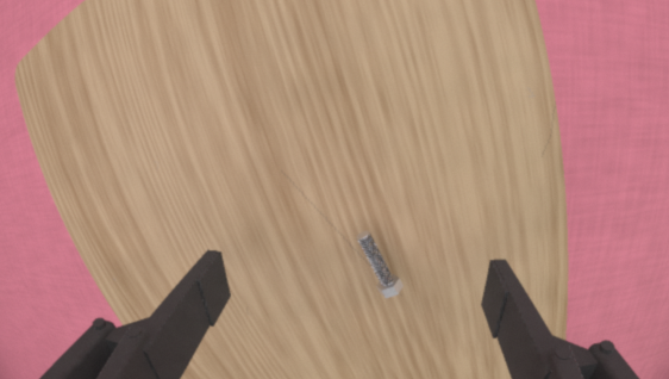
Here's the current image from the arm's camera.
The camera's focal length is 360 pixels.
Query: Tell me the distance from the viewpoint to pixel 357,87.
A) 124 mm B) 419 mm C) 228 mm
Result: A
Query: Find the depth of pixel 224,178.
A) 145 mm B) 68 mm
Result: A
Query: Do you think pixel 127,263 or the bolt at 380,266 is closer to the camera?
A) the bolt at 380,266 B) pixel 127,263
Result: A
Query: If I'm looking through this camera, how far away is pixel 251,185?
A) 448 mm B) 144 mm C) 307 mm D) 210 mm
Result: B
Query: In this image, which is closer: pixel 530,155 or pixel 31,137?
A) pixel 31,137 B) pixel 530,155
Result: B
Query: What's the camera depth reading for pixel 242,333?
A) 1482 mm B) 360 mm C) 730 mm D) 177 mm
Result: D
